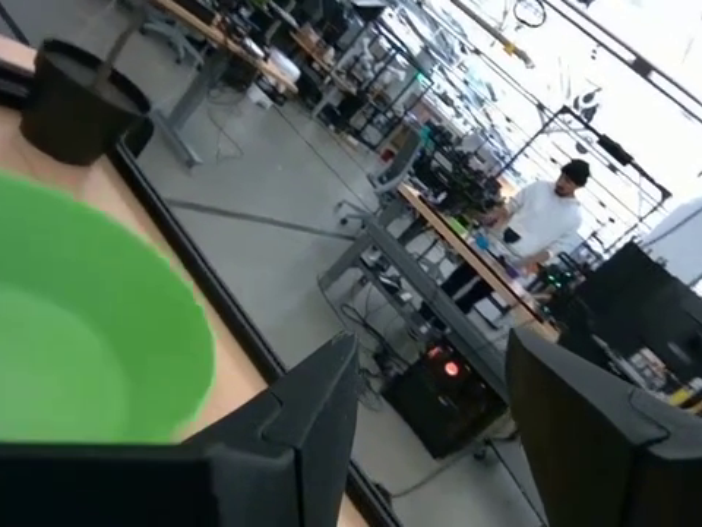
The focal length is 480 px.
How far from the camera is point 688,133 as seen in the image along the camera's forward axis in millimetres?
3314

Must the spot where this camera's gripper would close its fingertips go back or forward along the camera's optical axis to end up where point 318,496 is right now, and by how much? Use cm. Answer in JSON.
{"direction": "back", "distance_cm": 3.9}

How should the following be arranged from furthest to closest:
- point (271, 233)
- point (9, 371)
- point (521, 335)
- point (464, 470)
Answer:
point (271, 233)
point (464, 470)
point (9, 371)
point (521, 335)

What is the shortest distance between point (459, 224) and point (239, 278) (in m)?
1.366

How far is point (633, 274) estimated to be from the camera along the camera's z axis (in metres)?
2.806

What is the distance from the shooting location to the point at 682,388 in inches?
106.85

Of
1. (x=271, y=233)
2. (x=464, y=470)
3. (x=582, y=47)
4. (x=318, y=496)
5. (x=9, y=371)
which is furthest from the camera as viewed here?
(x=582, y=47)

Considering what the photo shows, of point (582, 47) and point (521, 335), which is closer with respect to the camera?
point (521, 335)

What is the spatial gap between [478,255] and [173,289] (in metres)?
2.451

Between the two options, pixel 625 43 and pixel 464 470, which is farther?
pixel 625 43

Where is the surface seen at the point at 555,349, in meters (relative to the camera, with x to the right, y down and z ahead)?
(0.040, 0.017, 0.090)

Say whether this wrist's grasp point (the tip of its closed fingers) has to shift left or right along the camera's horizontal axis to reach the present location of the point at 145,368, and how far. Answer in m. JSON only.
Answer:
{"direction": "left", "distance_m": 0.100}

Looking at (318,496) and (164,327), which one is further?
(164,327)

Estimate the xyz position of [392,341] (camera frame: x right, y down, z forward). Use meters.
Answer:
(0.259, 0.479, 2.864)

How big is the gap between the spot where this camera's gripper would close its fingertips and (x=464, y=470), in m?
2.572

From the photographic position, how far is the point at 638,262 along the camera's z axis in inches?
110.73

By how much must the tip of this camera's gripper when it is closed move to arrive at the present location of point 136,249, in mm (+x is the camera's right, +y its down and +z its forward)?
(-109, -25, 98)

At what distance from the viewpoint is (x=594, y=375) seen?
7.6 centimetres

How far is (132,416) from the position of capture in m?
0.181

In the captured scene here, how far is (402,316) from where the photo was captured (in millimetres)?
2821

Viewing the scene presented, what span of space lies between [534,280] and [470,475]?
1196 mm

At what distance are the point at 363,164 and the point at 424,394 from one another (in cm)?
292.8

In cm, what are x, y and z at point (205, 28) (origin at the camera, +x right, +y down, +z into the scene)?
(-71.5, -116.0, 236.1)

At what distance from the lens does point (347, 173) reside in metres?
4.780

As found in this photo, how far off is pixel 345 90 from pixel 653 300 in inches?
134.70

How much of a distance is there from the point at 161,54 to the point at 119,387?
4462mm

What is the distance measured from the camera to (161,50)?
4.076 meters
